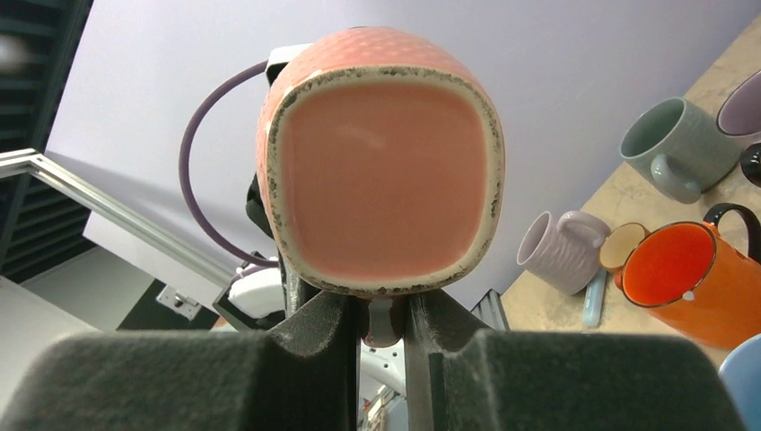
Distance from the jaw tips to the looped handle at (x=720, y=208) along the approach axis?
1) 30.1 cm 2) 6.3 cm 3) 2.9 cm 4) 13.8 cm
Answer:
4) 13.8 cm
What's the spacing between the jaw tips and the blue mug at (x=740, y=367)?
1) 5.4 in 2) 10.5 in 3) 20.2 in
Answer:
2) 10.5 in
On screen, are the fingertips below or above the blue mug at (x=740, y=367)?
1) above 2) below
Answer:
1) above
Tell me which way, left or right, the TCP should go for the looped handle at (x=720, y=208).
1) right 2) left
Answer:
1) right
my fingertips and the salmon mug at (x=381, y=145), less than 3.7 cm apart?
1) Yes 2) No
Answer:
2) No
